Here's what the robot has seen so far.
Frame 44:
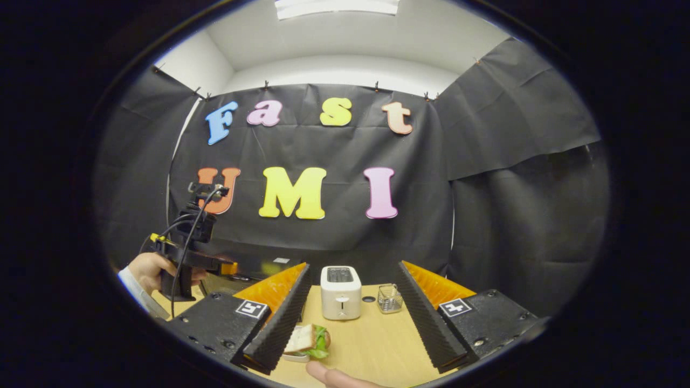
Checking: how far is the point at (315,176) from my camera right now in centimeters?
90 cm.

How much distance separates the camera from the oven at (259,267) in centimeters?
47 cm.

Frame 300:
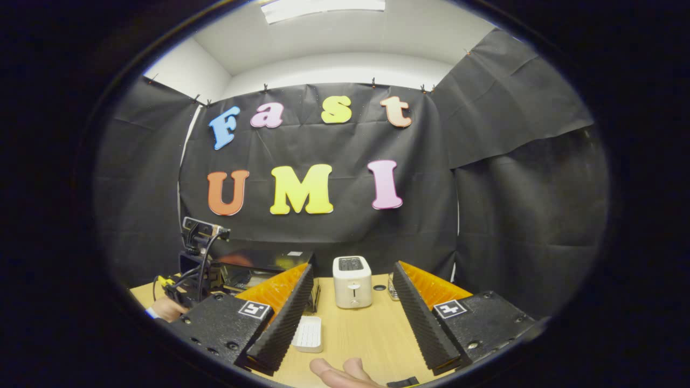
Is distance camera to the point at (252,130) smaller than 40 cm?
No.

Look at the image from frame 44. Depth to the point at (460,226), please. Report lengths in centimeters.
82 cm.

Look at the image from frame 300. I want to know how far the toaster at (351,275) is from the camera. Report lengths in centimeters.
49 cm.

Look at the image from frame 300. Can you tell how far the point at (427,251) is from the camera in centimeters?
88 cm.

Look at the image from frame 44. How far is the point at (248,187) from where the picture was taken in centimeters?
84 cm.

